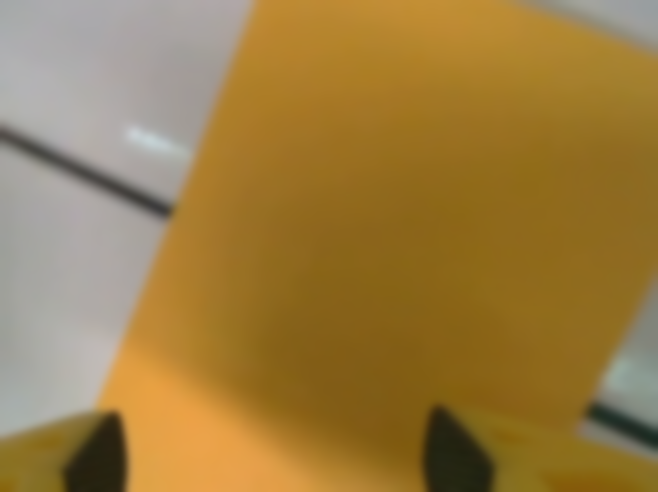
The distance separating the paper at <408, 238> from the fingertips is 2.0 inches.
